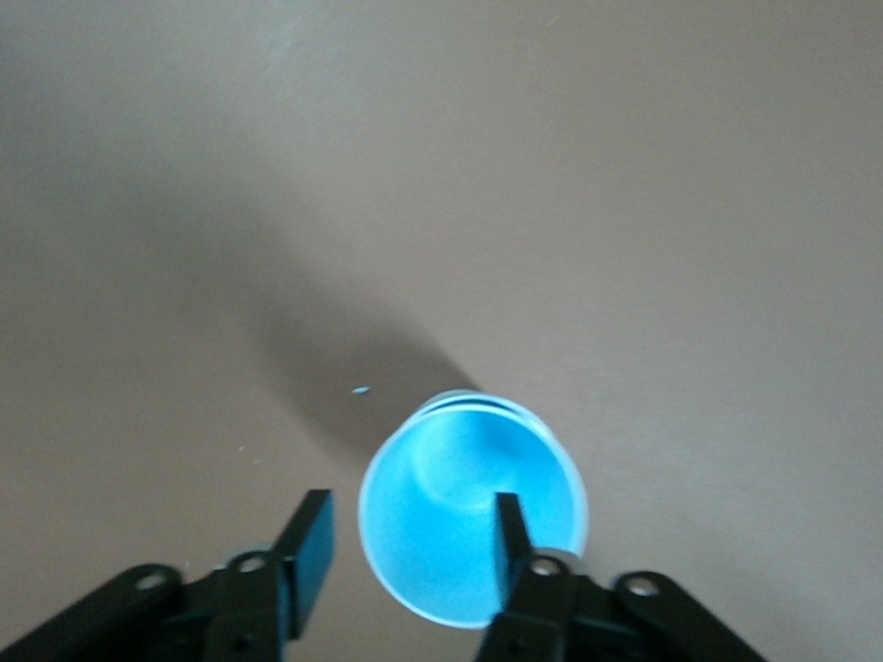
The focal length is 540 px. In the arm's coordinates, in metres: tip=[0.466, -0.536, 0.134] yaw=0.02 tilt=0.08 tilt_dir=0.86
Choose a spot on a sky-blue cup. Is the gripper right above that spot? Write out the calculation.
Sky-blue cup: at (442, 530)
Where the gripper would land: (414, 448)
Gap right in the image ≈ 0.012 m
Gap up in the image ≈ -0.039 m
Image right, in the arm's axes = (cos(yaw), sin(yaw)) = (cos(0.02), sin(0.02)) = (1.000, 0.020)
Image up, in the arm's axes = (-sin(yaw), cos(yaw)) = (-0.020, 1.000)
Move = gap right · image right + gap up · image up = 0.012 · (1.000, 0.020) + (-0.039) · (-0.020, 1.000) = (0.013, -0.039) m
New position = tip + move = (0.466, -0.536) + (0.013, -0.039) = (0.479, -0.575) m
Distance to move = √(0.013² + (-0.039)²) = 0.041 m
Lined up (within 0.02 m)? 0.041 ≥ 0.02, so no
